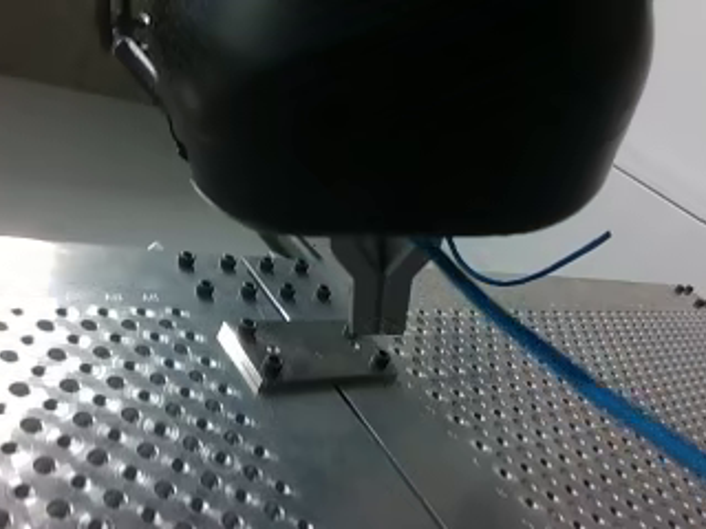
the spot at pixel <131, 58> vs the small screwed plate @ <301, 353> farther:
the spot at pixel <131, 58>
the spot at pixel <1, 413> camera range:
25.1 centimetres
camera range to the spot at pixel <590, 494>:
38.5 centimetres
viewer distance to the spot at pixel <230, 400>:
31.6 centimetres
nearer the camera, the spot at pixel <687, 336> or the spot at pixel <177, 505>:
the spot at pixel <177, 505>
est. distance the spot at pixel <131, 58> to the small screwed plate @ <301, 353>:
57.2 centimetres
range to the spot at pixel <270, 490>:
27.8 centimetres
